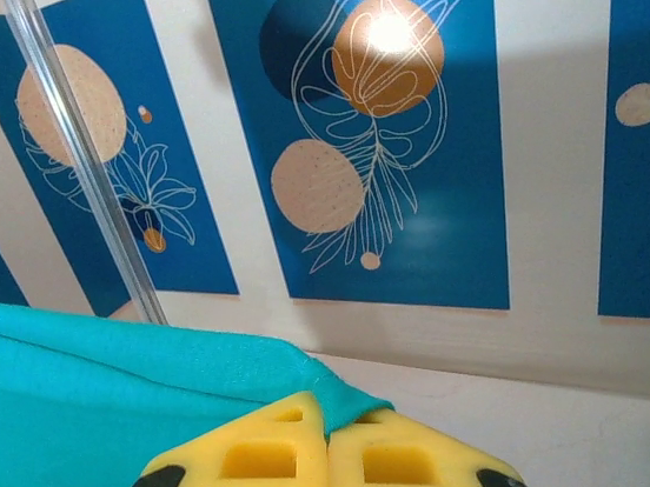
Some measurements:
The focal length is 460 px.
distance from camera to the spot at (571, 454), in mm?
633

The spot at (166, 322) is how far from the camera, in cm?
113.7

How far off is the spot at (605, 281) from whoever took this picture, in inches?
26.1

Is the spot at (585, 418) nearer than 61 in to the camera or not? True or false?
True.

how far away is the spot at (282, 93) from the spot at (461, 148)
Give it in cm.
29.2

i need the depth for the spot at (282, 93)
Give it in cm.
73.8

